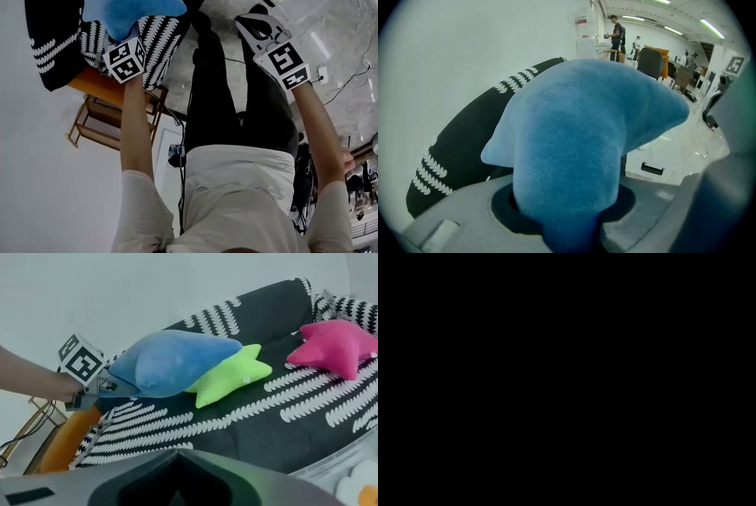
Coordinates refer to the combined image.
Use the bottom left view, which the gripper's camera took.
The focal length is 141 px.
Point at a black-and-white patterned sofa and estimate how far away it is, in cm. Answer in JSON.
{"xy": [259, 416], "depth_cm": 40.0}
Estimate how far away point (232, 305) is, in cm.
66.6
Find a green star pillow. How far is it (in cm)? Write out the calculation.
Pixel: (230, 375)
Endpoints: (194, 393), (257, 361)
Apparent size = √((257 − 194)² + (393 − 361)²) = 71 px
Actual size ≈ 24.0 cm
Distance from the camera = focal length × actual size / apparent size = 141 × 24.0 / 71 = 47.7 cm
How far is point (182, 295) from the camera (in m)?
0.700
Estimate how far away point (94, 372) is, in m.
0.251
